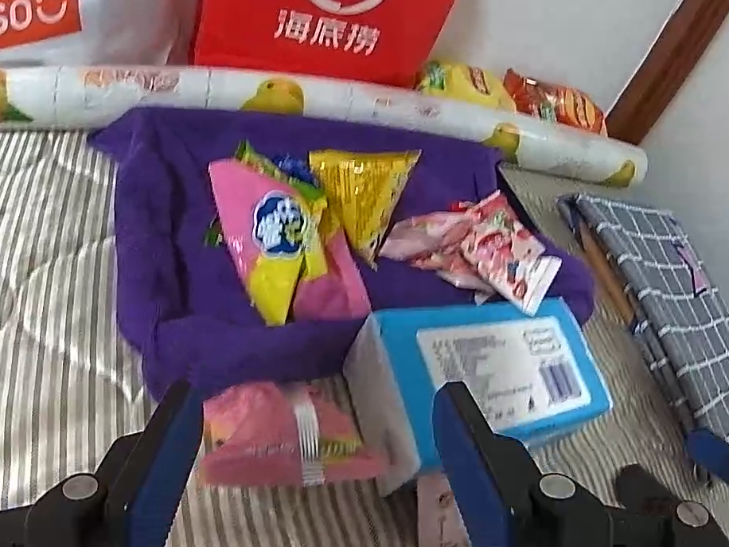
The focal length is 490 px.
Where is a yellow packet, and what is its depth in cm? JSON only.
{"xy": [364, 185], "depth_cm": 31.8}
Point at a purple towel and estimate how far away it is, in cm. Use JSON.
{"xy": [208, 351], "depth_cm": 23.9}
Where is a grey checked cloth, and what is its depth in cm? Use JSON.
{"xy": [699, 361], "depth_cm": 37.7}
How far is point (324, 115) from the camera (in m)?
0.405
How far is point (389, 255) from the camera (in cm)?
36.1
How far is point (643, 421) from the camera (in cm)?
34.2
